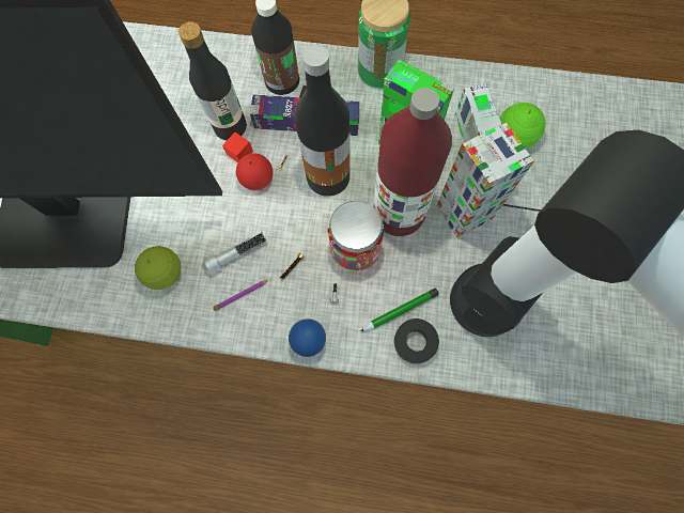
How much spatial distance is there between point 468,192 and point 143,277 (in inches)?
19.54

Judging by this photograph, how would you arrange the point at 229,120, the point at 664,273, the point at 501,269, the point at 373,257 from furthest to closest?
1. the point at 229,120
2. the point at 373,257
3. the point at 501,269
4. the point at 664,273

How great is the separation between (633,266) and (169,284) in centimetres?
62.8

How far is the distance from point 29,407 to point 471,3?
6.601ft

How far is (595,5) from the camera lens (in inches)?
71.45

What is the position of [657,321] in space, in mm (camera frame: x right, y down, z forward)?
(491, 101, 758)

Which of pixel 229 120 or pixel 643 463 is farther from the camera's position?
pixel 643 463

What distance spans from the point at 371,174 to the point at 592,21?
147.5 cm

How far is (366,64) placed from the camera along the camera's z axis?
847 millimetres

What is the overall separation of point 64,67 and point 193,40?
0.790 ft

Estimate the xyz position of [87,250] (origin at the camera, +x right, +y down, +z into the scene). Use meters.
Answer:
(-0.420, -0.010, 0.803)

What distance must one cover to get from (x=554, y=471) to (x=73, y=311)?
4.135 ft

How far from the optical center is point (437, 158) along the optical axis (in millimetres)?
584

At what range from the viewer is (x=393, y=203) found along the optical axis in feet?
2.279

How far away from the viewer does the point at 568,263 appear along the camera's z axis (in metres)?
0.424

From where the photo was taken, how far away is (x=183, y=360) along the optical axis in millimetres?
1452

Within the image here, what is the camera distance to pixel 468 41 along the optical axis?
1.779m

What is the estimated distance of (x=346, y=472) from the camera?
1349 mm

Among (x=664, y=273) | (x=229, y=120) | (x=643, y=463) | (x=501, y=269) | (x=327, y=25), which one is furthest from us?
(x=327, y=25)

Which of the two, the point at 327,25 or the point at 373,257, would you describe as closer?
the point at 373,257

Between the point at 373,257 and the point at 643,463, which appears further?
the point at 643,463

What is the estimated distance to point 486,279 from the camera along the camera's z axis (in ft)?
2.044

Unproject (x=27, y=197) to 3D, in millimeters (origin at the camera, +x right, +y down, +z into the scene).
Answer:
(-472, -89, 732)
